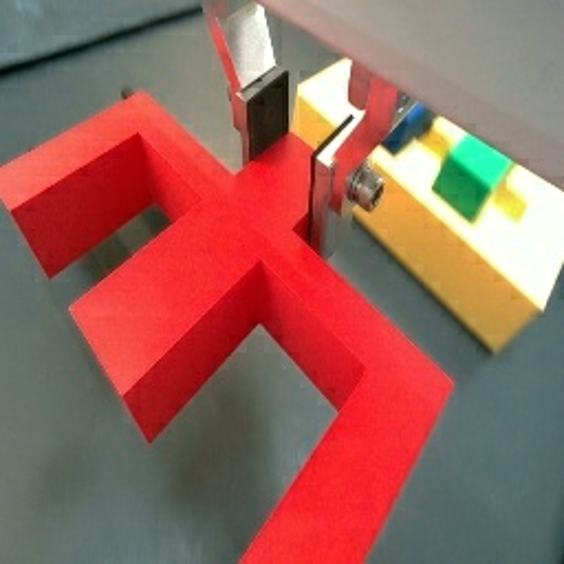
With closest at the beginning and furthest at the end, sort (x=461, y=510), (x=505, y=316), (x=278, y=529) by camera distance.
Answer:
(x=278, y=529) < (x=461, y=510) < (x=505, y=316)

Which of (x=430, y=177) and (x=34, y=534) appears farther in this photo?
(x=430, y=177)

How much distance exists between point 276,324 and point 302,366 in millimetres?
16

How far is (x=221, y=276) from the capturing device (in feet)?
0.386

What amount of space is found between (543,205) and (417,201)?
11.1cm

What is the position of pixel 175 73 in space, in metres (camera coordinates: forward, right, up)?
(0.388, -0.114, 0.177)

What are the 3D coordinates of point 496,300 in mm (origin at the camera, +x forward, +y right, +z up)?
(251, 162, -11)

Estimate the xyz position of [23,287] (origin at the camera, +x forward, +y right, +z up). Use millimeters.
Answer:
(243, -180, -3)

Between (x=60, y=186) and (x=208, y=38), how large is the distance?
35.6 cm

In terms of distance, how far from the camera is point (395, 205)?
0.283 m

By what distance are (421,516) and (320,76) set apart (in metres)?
0.283

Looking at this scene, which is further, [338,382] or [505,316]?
[505,316]

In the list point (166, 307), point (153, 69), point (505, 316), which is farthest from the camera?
point (153, 69)

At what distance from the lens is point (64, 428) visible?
20.5cm

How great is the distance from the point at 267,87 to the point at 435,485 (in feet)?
0.680

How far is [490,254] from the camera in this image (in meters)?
0.245

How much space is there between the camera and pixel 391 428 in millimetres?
96

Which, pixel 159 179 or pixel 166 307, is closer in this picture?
pixel 166 307

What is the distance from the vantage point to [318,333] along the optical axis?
0.116 metres

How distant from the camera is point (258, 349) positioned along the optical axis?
9.70 inches

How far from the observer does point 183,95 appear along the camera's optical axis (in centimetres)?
37.2

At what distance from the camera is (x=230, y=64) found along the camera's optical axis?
133mm

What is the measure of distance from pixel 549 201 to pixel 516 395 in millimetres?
127
